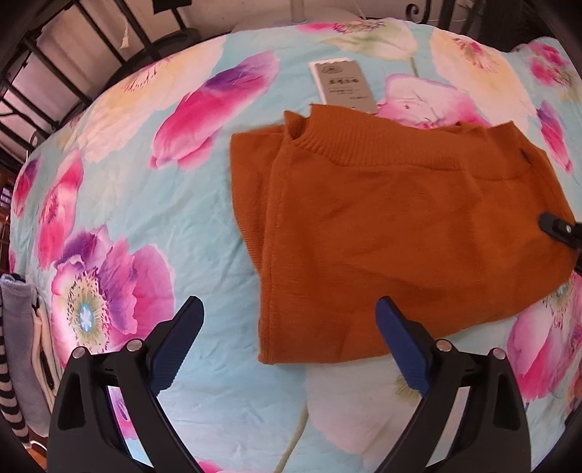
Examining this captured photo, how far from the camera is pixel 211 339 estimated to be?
0.469 feet

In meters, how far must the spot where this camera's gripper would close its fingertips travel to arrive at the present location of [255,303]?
0.03

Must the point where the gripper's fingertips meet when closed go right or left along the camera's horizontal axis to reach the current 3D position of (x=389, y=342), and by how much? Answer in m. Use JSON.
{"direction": "right", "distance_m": 0.047}

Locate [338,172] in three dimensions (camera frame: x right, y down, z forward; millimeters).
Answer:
(33, -45, 144)

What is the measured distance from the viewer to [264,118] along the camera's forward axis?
7.02 inches

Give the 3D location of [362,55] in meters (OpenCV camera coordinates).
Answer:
(0.082, -0.205, 0.179)

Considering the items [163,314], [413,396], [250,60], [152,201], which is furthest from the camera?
[250,60]

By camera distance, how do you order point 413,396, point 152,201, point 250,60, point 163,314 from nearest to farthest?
point 413,396 < point 163,314 < point 152,201 < point 250,60

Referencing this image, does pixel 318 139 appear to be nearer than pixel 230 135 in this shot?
Yes

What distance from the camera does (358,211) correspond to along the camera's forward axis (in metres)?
0.14

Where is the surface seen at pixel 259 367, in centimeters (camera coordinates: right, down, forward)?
(-2.1, 8.8, 13.6)

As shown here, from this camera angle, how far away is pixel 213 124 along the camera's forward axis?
0.18 metres

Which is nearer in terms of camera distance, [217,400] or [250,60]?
[217,400]

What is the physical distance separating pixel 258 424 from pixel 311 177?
183 mm

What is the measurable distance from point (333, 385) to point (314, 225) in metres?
0.11

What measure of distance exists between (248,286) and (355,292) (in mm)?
72

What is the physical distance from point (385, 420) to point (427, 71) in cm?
34.8

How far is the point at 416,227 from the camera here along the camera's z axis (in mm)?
133

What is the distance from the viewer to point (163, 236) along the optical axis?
166 mm

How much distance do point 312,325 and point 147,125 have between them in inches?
10.31

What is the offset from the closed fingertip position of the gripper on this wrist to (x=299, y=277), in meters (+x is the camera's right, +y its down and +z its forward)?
(0.006, -0.011, 0.006)

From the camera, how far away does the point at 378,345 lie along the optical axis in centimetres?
12.3

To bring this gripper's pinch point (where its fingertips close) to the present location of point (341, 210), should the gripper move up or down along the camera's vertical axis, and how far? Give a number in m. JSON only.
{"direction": "up", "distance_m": 0.053}

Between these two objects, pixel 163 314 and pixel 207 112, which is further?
pixel 207 112

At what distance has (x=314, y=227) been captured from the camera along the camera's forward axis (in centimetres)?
14.6

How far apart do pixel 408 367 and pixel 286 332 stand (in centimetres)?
7.9

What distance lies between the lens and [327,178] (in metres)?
0.14
